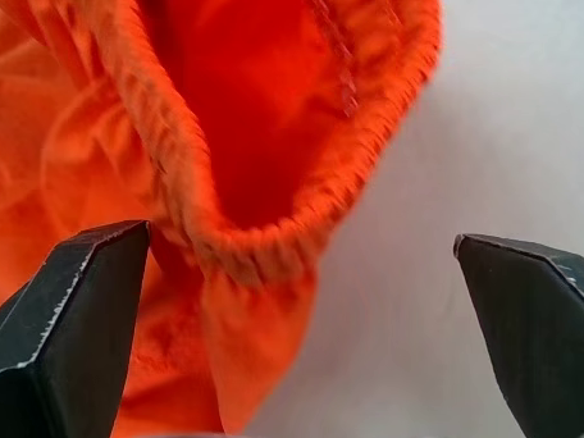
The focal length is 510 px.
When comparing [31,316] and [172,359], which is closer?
[31,316]

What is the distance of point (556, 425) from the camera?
74 millimetres

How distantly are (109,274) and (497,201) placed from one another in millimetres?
122

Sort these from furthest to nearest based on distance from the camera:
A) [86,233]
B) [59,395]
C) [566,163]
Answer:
1. [566,163]
2. [86,233]
3. [59,395]

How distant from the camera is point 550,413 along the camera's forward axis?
0.076m

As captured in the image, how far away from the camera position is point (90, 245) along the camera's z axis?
0.074 metres

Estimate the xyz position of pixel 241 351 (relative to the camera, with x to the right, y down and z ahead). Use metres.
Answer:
(-0.009, 0.025, 0.094)

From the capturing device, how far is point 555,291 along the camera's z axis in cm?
7.4

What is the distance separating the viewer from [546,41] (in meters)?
0.185

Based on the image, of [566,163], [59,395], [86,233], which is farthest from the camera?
[566,163]

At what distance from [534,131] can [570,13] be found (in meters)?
0.057

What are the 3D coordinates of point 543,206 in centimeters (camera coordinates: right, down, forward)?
(7.4, -0.4, 15.3)

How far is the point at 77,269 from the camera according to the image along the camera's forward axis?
6.9 cm

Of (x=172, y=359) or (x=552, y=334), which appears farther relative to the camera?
(x=172, y=359)

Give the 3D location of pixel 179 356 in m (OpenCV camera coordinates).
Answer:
(-0.024, 0.030, 0.108)

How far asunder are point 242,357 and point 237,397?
11mm

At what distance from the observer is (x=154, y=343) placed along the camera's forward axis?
0.109 meters

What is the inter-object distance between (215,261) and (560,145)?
0.418ft

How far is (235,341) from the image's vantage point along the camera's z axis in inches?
3.67

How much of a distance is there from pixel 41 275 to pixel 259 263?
32 millimetres

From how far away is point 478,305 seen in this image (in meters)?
0.098

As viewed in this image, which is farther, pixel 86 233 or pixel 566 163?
pixel 566 163
